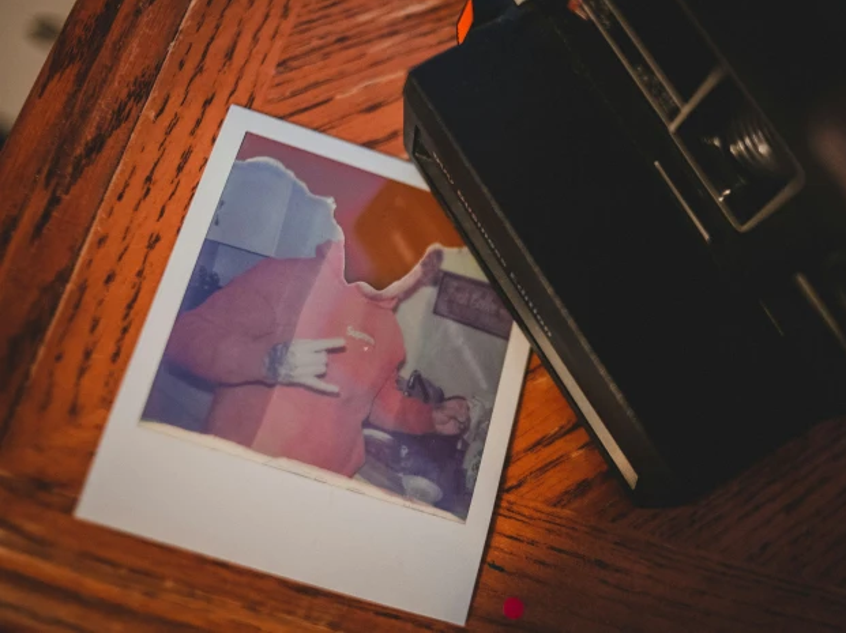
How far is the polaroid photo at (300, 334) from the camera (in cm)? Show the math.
Edge pixels: (391, 155), (261, 572)
True size ~ 10.4 cm
Size in the image = sqrt((391 - 261)**2 + (572 - 155)**2) = 437 px
Focal length ~ 1080 px
Distance from the camera = focal length * true size / size in the image = 1080 * 10.4 / 437 = 25.7 cm
